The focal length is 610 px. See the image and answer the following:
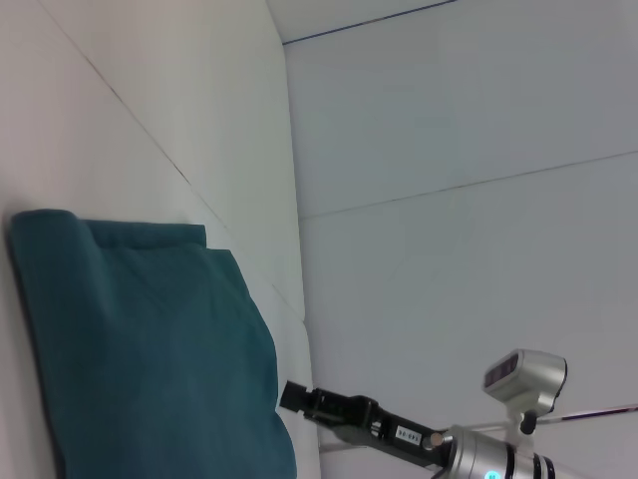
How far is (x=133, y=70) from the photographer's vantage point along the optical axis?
491mm

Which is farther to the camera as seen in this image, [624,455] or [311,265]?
[311,265]

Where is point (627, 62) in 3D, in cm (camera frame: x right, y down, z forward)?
(50.2, -28.9, 97.8)

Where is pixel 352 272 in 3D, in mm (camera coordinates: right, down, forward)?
(65, 48, 984)

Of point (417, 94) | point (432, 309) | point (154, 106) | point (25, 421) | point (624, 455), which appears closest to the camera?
point (25, 421)

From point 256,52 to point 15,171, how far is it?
0.70 metres

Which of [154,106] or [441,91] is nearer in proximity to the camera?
[154,106]

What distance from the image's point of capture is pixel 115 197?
1.379 ft

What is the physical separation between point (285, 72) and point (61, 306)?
95.1cm

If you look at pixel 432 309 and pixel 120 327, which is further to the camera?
pixel 432 309

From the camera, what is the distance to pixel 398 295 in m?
0.94

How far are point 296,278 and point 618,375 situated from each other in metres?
0.46

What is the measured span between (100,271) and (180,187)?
226 millimetres

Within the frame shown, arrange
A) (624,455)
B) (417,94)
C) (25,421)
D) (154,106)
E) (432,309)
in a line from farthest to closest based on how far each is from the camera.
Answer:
(417,94), (432,309), (624,455), (154,106), (25,421)

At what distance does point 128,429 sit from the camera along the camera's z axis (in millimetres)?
306

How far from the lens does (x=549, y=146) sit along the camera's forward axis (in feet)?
3.15

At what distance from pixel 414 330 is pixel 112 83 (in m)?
0.61

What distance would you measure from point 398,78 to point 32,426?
3.081 feet

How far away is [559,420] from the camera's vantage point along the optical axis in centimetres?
80.6

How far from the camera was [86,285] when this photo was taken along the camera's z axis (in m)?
0.31

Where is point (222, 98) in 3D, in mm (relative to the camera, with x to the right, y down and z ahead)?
(-107, -174, 729)

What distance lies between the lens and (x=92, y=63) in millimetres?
426

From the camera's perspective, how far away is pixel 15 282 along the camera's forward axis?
30.3 cm
